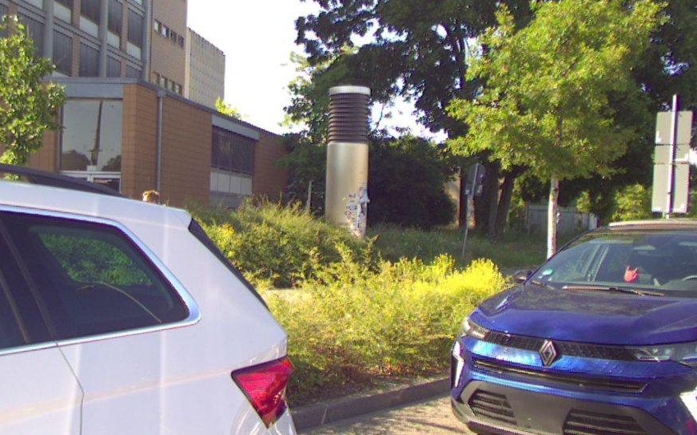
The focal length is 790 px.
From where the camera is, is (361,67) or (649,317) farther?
(361,67)

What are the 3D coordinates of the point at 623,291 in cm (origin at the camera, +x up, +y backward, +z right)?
(-47, -561, 172)

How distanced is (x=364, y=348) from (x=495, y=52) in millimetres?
6144

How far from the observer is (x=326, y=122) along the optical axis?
72.2 ft

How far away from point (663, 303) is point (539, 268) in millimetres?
1375

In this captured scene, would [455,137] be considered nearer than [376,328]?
No

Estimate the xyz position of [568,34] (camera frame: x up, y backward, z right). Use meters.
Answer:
(2.43, -11.90, 2.94)

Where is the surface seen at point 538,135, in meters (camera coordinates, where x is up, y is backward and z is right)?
(1.10, -11.86, 2.54)

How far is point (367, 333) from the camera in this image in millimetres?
7338

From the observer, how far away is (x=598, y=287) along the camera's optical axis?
581cm

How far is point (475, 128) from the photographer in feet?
37.8

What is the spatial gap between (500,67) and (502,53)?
0.40 m

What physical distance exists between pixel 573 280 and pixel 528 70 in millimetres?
6136

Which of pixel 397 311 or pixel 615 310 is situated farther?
pixel 397 311

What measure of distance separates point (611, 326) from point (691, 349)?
1.35 ft

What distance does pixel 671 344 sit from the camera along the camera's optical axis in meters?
4.97

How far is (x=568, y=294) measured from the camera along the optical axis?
5.65 meters

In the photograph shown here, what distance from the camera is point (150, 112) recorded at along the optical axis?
23085mm

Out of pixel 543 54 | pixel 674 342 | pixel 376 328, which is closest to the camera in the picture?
pixel 674 342

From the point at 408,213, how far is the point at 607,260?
36.7 meters

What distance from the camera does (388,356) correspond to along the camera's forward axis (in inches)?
317

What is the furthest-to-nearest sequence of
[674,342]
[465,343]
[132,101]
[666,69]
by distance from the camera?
[666,69], [132,101], [465,343], [674,342]

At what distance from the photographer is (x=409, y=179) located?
42.7 m
